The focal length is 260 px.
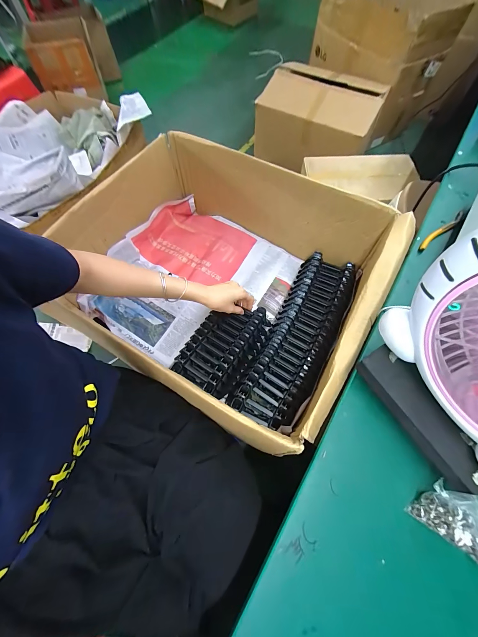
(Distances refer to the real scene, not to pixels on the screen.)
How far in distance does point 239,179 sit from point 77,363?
0.591m

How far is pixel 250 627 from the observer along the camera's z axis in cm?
27.9

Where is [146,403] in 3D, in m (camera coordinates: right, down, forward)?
(-0.153, 0.141, 0.432)

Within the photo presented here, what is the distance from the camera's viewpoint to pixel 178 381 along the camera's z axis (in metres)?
0.390

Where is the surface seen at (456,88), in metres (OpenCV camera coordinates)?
(1.426, -1.511, 1.699)

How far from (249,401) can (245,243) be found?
0.486 meters

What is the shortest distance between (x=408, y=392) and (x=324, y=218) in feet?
1.566

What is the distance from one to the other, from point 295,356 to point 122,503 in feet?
1.351

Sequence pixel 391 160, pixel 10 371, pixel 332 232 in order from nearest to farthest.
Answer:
pixel 10 371 < pixel 332 232 < pixel 391 160

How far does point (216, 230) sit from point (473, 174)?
2.068 feet

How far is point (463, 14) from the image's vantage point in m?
1.345

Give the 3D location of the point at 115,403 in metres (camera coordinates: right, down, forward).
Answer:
(-0.191, 0.132, 0.403)

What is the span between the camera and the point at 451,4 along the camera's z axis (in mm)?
1443

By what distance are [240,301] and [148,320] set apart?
267 millimetres

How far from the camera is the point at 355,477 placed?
0.339 m

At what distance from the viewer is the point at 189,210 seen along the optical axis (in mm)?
844

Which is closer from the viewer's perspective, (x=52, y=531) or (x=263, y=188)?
(x=52, y=531)

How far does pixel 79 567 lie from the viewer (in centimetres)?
33.8

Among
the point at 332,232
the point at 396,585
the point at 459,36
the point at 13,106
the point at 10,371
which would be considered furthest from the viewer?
the point at 459,36

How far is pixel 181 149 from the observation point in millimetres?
683

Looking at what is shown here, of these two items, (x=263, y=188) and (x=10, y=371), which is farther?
(x=263, y=188)

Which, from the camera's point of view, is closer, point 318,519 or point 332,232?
point 318,519

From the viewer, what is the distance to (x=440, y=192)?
0.575 meters
